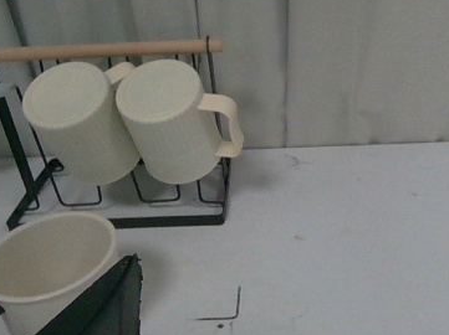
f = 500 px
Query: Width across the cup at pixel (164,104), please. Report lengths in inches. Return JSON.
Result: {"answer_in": 3.5}
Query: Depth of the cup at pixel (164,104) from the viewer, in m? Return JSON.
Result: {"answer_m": 0.414}
